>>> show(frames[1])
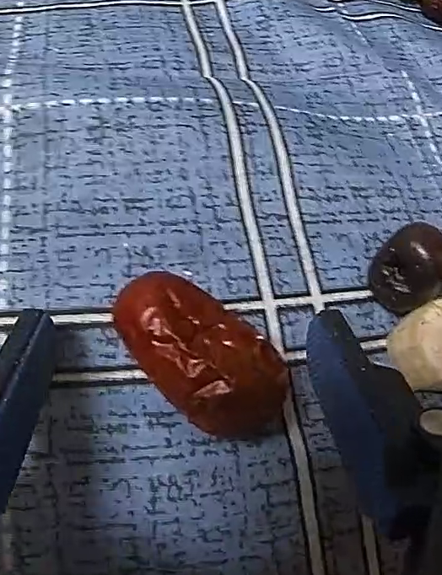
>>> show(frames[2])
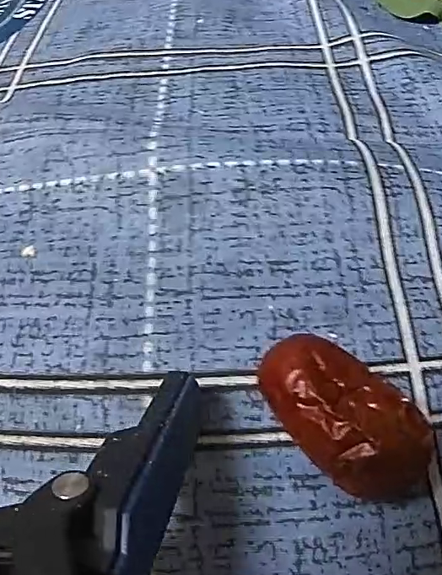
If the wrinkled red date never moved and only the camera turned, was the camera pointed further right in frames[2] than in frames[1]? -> no
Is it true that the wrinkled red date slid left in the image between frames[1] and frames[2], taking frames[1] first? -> no
